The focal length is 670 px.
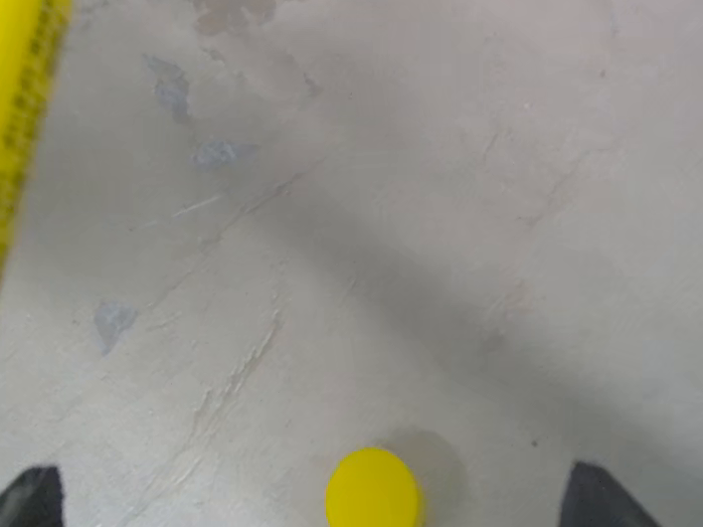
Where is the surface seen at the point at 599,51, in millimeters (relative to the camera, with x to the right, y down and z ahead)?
(93, -76, 250)

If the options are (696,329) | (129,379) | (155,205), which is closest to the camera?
(696,329)

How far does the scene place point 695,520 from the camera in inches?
7.92

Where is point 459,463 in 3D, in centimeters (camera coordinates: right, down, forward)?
(3.1, 5.3, 21.4)

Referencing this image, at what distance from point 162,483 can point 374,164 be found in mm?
122

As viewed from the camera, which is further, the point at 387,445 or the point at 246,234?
the point at 246,234

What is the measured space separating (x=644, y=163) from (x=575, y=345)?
0.214 ft

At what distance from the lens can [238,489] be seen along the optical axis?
22.1 centimetres

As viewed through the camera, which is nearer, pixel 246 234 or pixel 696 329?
pixel 696 329

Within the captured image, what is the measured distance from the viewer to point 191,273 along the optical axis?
246 mm

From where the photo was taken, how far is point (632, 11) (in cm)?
25.4

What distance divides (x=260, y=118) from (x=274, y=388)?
0.098m

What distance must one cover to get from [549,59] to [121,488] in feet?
0.674

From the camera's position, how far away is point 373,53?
0.870ft

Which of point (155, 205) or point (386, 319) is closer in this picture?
point (386, 319)

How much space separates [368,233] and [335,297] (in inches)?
0.96

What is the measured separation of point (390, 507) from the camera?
0.622 ft

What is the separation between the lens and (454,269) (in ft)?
0.762

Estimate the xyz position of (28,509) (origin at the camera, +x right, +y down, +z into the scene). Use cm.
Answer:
(-4.1, 2.8, 8.9)

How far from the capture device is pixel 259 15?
0.280 metres

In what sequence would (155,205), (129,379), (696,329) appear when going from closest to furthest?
(696,329)
(129,379)
(155,205)

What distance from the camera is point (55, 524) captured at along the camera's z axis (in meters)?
0.099

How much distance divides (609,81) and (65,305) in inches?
8.47
